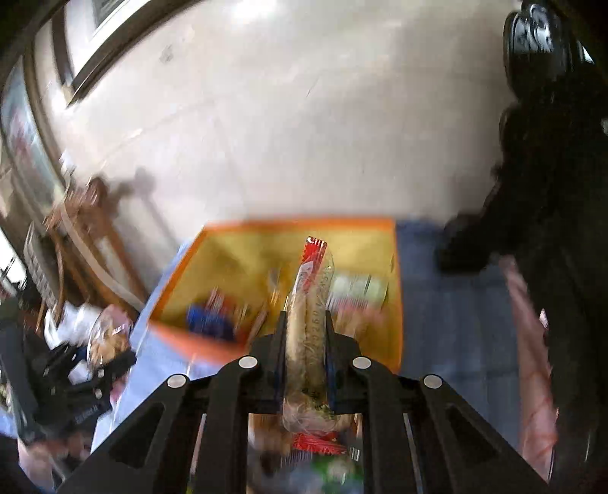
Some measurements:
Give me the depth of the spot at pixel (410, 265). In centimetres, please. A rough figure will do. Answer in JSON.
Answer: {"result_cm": 40}
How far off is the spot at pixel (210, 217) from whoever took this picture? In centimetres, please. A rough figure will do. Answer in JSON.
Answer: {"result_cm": 51}
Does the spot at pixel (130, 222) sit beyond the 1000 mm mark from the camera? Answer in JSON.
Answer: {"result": false}
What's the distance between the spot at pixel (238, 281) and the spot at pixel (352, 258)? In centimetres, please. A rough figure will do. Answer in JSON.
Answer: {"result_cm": 22}
